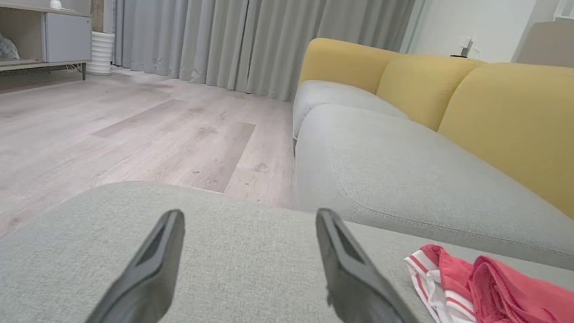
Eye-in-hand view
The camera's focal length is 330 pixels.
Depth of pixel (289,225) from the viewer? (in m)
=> Around 0.384 meters.
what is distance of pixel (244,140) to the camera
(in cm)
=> Around 197.9 centimeters.
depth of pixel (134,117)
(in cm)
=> Around 191.1 centimeters.
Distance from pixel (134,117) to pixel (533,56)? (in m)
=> Around 2.028 meters.
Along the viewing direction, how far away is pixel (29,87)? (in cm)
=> Around 204.8 centimeters.
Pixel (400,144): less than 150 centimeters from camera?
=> Yes.
